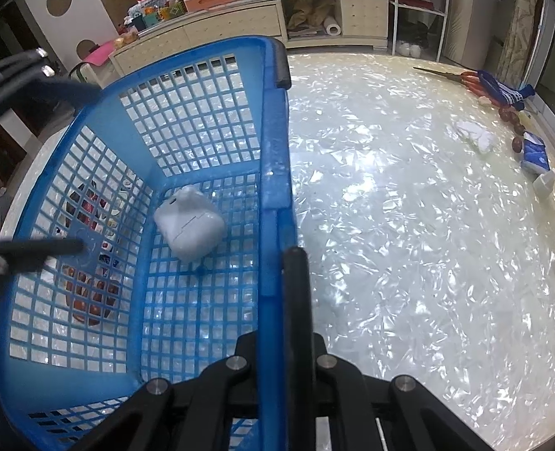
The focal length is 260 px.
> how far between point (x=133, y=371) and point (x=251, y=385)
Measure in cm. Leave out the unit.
18
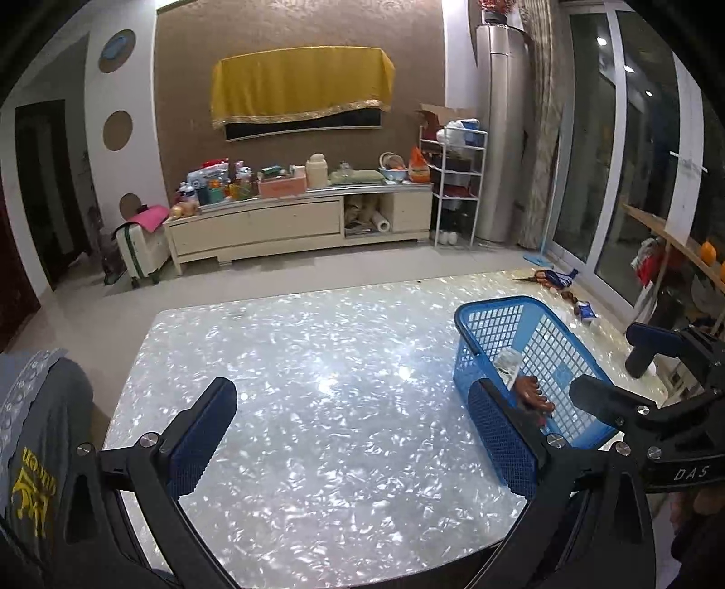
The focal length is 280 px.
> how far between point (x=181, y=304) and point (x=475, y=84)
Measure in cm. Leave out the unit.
256
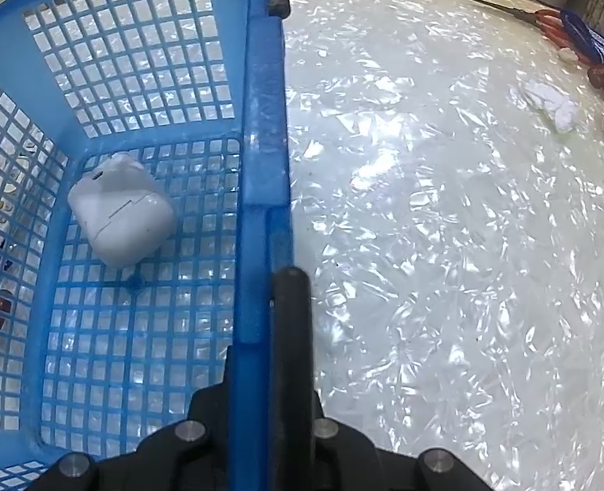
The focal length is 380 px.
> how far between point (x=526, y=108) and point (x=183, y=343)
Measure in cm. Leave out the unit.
33
